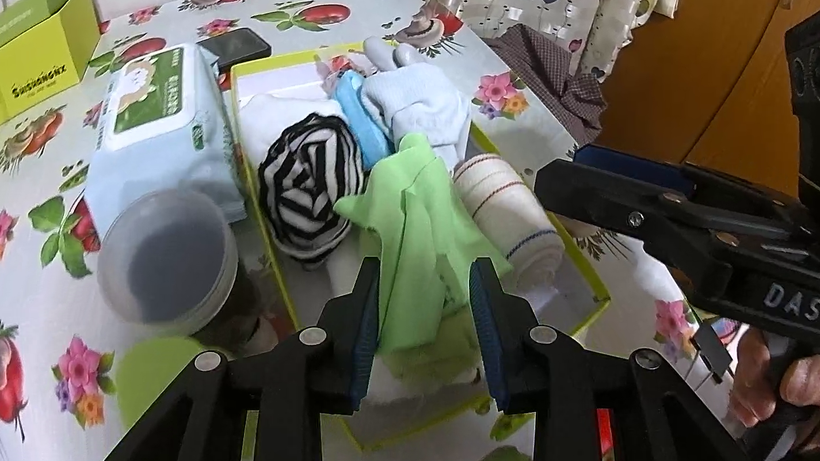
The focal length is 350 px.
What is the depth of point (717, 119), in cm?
62.5
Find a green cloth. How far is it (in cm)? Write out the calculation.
Location: (430, 240)
Edges: (366, 187), (448, 315)
Apparent span = sqrt((448 - 366)^2 + (315 - 187)^2) = 152 px
Real span: about 6.6 cm
Depth = focal length * real span / apparent span = 350 * 6.6 / 152 = 15.2 cm
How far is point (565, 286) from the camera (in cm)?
19.1
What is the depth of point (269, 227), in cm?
16.4
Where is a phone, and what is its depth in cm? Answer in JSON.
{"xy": [241, 45], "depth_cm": 32.0}
